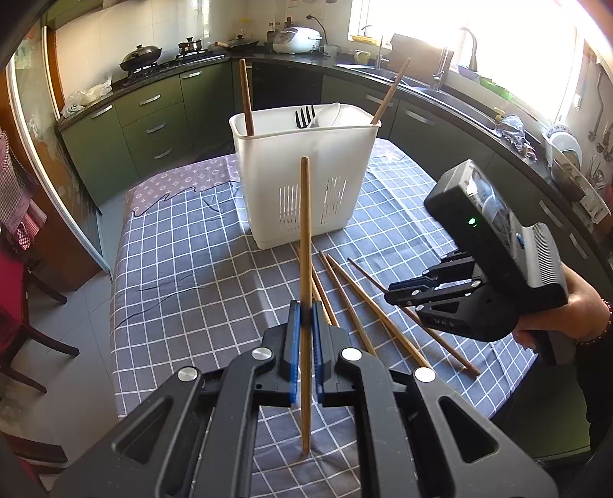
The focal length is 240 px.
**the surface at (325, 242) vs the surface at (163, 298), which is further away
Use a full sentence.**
Ranking the surface at (325, 242) and the surface at (163, 298) by depth, the farther comes out as the surface at (325, 242).

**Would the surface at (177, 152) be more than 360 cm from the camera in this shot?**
no

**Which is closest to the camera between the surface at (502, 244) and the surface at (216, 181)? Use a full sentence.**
In this photo, of the surface at (502, 244) and the surface at (216, 181), the one closer to the camera is the surface at (502, 244).

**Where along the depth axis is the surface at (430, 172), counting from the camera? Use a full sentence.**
The surface at (430, 172) has a depth from the camera of 80.7 cm.

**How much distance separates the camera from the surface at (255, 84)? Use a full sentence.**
The distance between the camera and the surface at (255, 84) comes out to 124.0 cm.

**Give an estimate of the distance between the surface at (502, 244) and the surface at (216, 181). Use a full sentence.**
Measured in 3D, the distance from the surface at (502, 244) to the surface at (216, 181) is 41.0 cm.

